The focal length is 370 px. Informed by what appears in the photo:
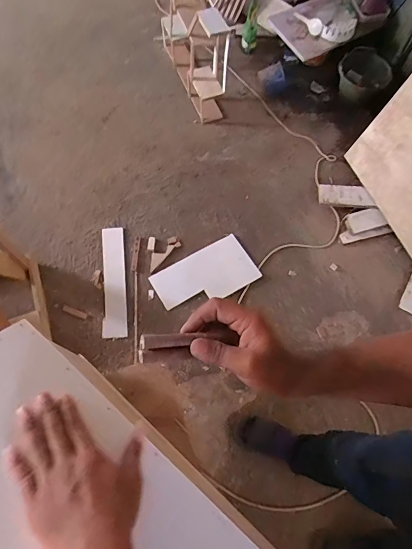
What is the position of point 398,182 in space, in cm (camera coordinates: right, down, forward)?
(71.3, -34.1, 137.6)

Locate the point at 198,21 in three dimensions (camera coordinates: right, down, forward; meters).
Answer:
(-0.029, -0.965, 1.417)

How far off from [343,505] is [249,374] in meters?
1.021

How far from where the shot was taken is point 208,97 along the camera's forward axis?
62.41 inches

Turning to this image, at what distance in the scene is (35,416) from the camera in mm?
419

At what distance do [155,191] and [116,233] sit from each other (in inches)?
12.86

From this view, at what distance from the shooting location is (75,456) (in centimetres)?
39.1

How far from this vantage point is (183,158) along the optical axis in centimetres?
169.4

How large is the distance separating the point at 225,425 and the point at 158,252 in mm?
709

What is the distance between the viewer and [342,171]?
1608mm

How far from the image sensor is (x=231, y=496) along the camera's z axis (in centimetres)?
121.9

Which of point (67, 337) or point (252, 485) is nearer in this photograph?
point (252, 485)

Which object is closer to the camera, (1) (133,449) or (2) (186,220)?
(1) (133,449)

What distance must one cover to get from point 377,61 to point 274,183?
31.26 inches

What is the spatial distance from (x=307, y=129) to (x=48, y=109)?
4.399 ft

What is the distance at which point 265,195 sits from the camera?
5.357 feet

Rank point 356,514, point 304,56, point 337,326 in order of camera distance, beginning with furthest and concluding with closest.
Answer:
point 304,56 > point 337,326 > point 356,514

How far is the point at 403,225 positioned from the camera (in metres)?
1.421

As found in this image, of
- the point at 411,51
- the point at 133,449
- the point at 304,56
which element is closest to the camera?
the point at 133,449

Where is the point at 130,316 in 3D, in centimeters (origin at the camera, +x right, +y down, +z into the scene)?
(-28.5, 15.8, 141.1)

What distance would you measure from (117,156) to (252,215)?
799 millimetres

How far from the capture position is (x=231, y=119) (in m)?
1.753

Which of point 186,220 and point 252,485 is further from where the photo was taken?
point 186,220
